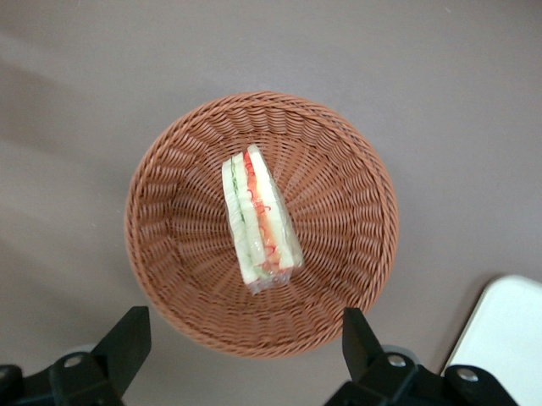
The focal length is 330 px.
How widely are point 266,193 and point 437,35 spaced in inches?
10.70

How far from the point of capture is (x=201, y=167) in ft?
1.26

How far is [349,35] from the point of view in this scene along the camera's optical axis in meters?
0.37

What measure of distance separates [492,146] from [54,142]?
52.5cm

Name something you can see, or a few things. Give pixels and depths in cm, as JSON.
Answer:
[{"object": "sandwich", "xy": [258, 220], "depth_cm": 30.1}, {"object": "tray", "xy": [504, 339], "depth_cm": 42.8}, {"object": "basket", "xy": [169, 254], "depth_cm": 39.4}]

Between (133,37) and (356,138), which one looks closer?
(356,138)

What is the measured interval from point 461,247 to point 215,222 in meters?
0.31

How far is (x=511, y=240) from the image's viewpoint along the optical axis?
40.9 cm

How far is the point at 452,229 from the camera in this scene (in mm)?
407

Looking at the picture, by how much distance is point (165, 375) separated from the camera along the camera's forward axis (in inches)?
17.34

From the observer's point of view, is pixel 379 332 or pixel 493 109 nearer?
pixel 493 109

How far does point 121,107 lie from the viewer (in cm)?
38.4

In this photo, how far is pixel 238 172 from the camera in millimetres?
340

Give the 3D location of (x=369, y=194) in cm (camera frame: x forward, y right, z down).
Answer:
(35.9, 10.5, -1.4)

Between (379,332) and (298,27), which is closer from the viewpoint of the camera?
(298,27)

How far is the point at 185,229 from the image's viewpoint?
0.40m

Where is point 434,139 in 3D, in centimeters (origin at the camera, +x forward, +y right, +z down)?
(39.0, 19.3, -8.1)

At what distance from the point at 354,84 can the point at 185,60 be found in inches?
7.77
